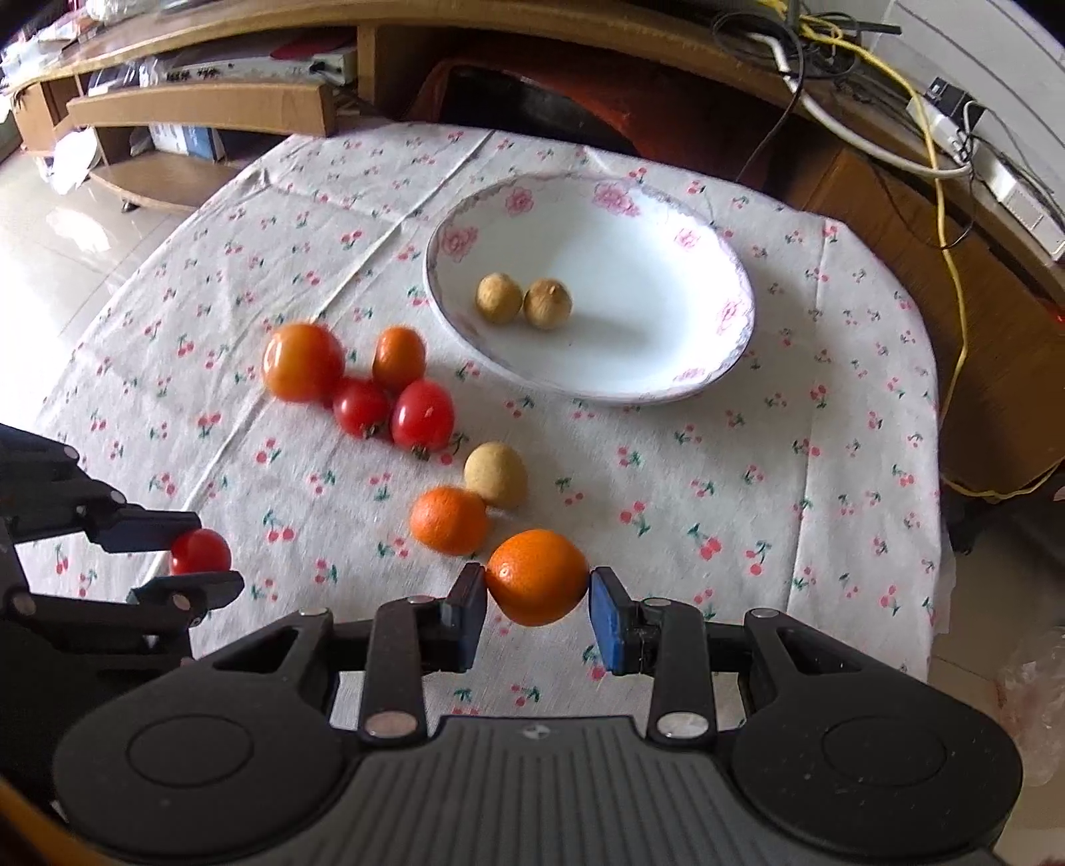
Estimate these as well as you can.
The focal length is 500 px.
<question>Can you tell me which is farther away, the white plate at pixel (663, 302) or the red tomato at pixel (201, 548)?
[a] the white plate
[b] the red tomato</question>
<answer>[a]</answer>
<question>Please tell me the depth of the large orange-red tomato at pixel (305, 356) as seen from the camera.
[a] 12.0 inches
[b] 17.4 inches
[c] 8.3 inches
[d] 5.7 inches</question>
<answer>[c]</answer>
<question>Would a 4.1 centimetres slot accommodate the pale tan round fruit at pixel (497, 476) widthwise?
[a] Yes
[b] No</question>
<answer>[a]</answer>
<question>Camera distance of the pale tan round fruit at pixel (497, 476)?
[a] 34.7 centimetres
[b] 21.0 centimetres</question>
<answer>[b]</answer>
